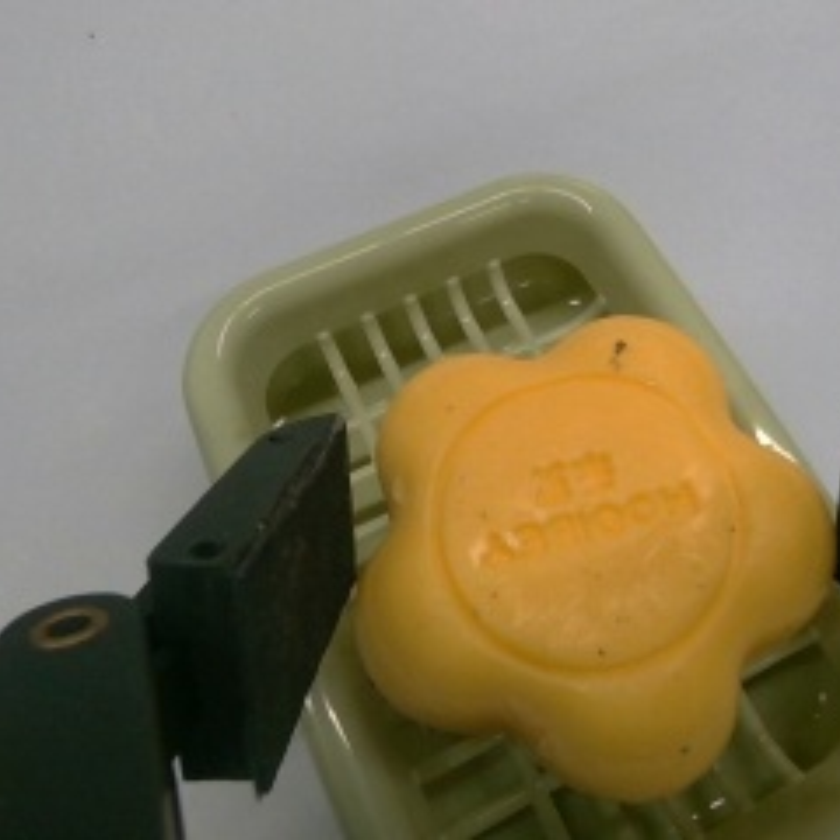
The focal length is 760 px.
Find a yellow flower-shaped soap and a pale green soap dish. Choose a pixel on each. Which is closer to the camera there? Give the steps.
Yellow flower-shaped soap: pixel (603, 558), depth ≈ 9.1 cm
Pale green soap dish: pixel (526, 257), depth ≈ 14.7 cm
Compare the depths: 9.1 < 14.7
Closer: yellow flower-shaped soap
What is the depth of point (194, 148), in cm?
18.3
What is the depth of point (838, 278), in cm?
17.0
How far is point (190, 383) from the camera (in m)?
0.125
